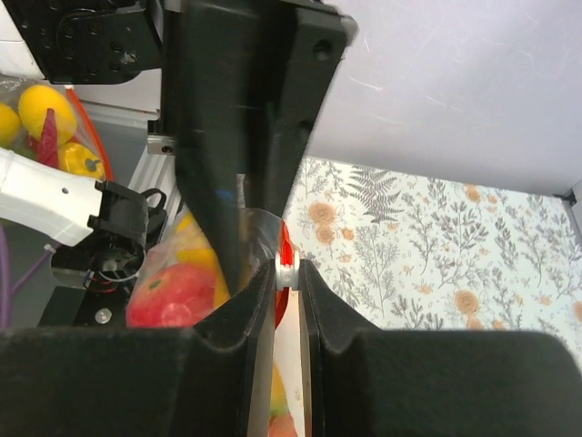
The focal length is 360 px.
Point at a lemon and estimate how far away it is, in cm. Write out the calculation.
Pixel: (39, 99)
Opposite edges: (29, 133), (64, 97)
Size in pixels = sqrt((64 - 29)^2 + (133 - 97)^2) = 50 px
True size ≈ 7.0 cm
Distance = focal length * true size / size in pixels = 360 * 7.0 / 50 = 50.4 cm
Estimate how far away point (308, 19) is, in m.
0.130
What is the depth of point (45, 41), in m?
0.196
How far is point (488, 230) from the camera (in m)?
0.631
